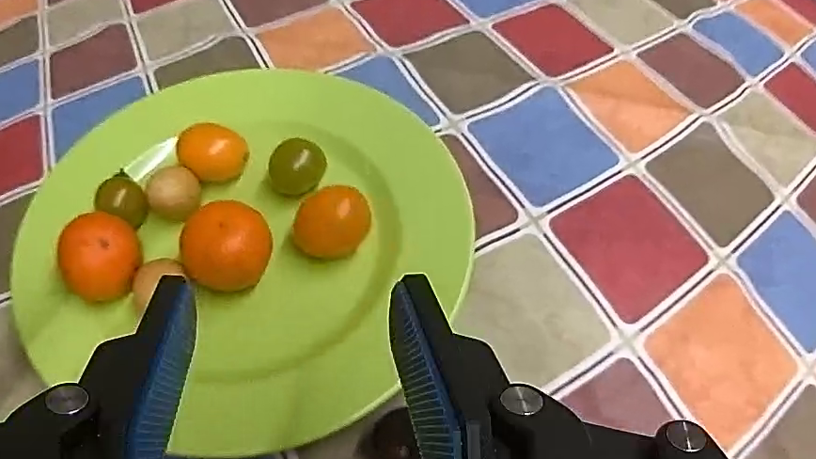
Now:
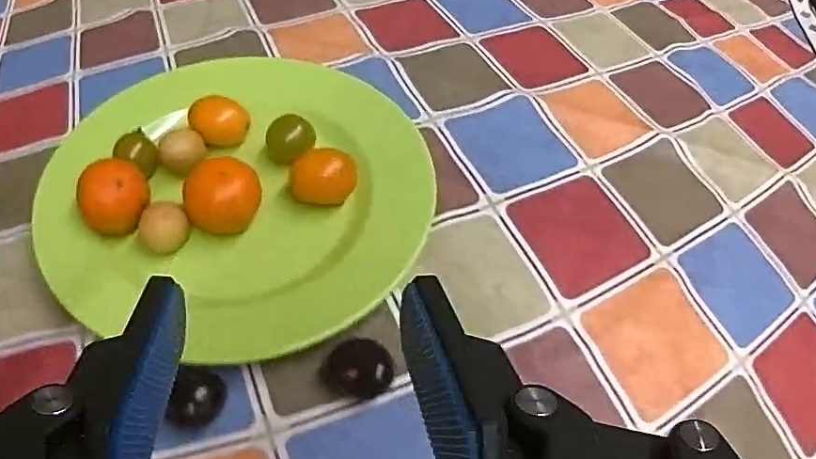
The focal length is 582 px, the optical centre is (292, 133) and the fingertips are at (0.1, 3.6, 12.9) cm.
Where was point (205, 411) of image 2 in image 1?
out of view
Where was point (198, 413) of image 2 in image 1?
out of view
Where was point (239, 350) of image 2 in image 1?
[267, 435]
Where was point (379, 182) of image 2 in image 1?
[405, 208]
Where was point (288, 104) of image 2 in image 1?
[288, 124]
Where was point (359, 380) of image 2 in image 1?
[411, 458]
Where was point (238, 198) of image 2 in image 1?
[245, 252]
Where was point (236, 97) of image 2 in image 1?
[229, 123]
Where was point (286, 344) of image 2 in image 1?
[322, 425]
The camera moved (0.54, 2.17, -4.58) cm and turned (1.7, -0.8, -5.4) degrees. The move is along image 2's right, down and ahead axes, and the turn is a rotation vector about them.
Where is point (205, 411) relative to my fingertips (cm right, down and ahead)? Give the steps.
In image 1: out of view, so can't triangulate
Estimated depth ≈ 21.0 cm
Right of the camera ≈ -3.5 cm
Down from the camera ≈ 11.0 cm
Offset = (right, down, depth) − fingertips = (-3.5, 11.0, 21.0) − (0.1, 3.6, 12.9) = (-3.6, 7.4, 8.1) cm
Is that point where the fingertips would close? no
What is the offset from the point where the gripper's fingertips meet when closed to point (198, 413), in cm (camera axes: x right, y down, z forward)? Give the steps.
In image 1: out of view, so can't triangulate
Estimated depth ≈ 20.9 cm
Right of the camera ≈ -3.7 cm
Down from the camera ≈ 11.1 cm
Offset = (right, down, depth) − fingertips = (-3.7, 11.1, 20.9) − (0.1, 3.6, 12.9) = (-3.8, 7.5, 8.0) cm
Is that point where the fingertips would close? no
